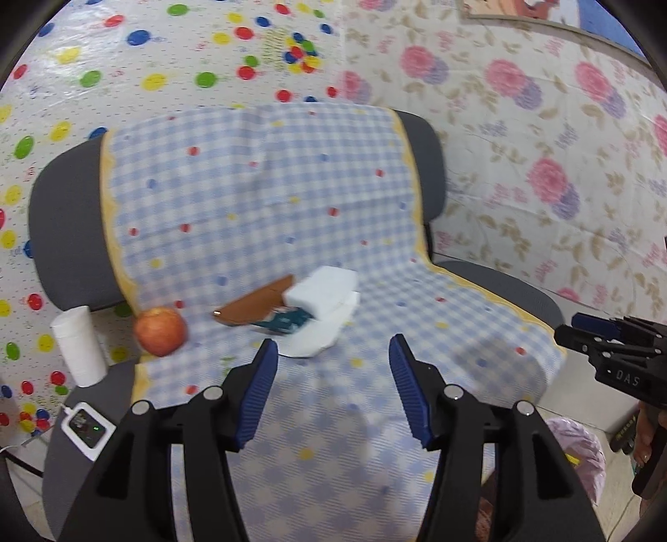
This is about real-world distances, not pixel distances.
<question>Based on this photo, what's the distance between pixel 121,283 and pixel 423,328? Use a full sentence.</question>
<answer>The vector from pixel 121,283 to pixel 423,328 has a length of 448 mm.</answer>
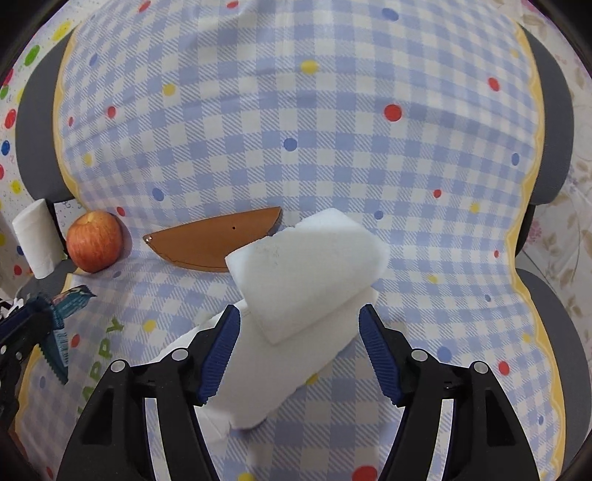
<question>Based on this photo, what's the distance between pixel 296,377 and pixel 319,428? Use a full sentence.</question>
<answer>The vector from pixel 296,377 to pixel 319,428 has a length of 34 mm.</answer>
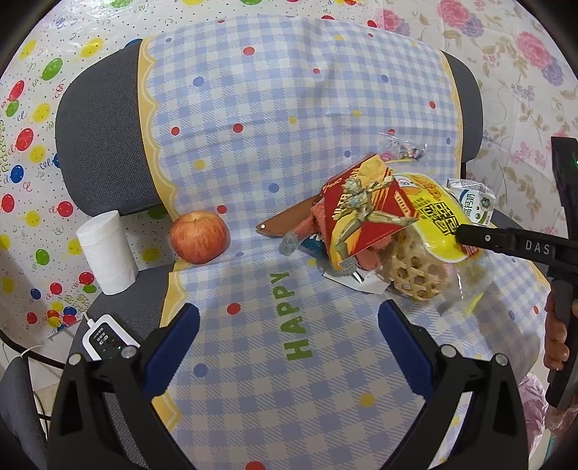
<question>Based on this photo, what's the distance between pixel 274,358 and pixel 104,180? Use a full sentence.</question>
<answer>The vector from pixel 274,358 to pixel 104,180 has a length of 322 mm.</answer>
